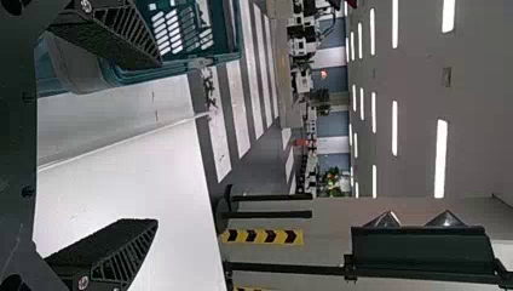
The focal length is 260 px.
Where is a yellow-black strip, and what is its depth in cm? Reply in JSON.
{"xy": [259, 237], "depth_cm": 246.4}
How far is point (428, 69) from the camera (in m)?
4.010
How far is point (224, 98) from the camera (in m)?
2.900
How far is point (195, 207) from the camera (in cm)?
57.6
